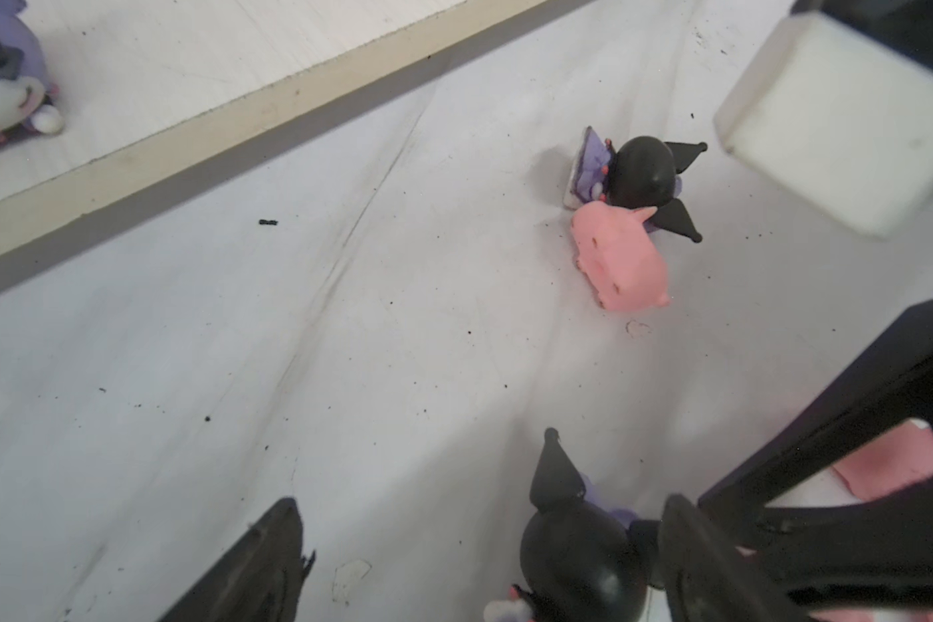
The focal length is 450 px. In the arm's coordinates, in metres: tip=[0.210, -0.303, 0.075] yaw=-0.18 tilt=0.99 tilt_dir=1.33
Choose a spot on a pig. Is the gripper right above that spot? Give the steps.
Pig: at (617, 258)
Spot straight below the gripper: (460, 533)
Offset right in the picture ~ 0.058 m
Offset up in the picture ~ 0.088 m
Picture right, in the arm's axes = (cos(yaw), sin(yaw)) = (cos(-0.18), sin(-0.18)) = (0.984, -0.179)
Picture up, in the arm's axes = (-sin(yaw), cos(yaw)) = (0.179, 0.984)
Move = offset right * picture right + offset up * picture up = 0.058 * (0.984, -0.179) + 0.088 * (0.179, 0.984) = (0.073, 0.076) m
Target = tip + move = (0.210, -0.303) + (0.073, 0.076) = (0.283, -0.227) m
Length of the move = sqrt(0.073**2 + 0.076**2) = 0.105 m
Lined up (within 0.02 m)? 0.105 >= 0.02, so no
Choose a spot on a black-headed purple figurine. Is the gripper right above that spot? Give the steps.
Black-headed purple figurine: at (585, 571)
Spot straight below the gripper: (460, 533)
Offset right in the picture ~ 0.033 m
Offset up in the picture ~ -0.009 m
Picture right, in the arm's axes = (cos(yaw), sin(yaw)) = (cos(-0.18), sin(-0.18)) = (0.984, -0.179)
Picture up, in the arm's axes = (-sin(yaw), cos(yaw)) = (0.179, 0.984)
Move = offset right * picture right + offset up * picture up = 0.033 * (0.984, -0.179) + (-0.009) * (0.179, 0.984) = (0.031, -0.015) m
Target = tip + move = (0.210, -0.303) + (0.031, -0.015) = (0.241, -0.318) m
Length of the move = sqrt(0.031**2 + (-0.015)**2) = 0.034 m
Lined up (within 0.02 m)? 0.034 >= 0.02, so no
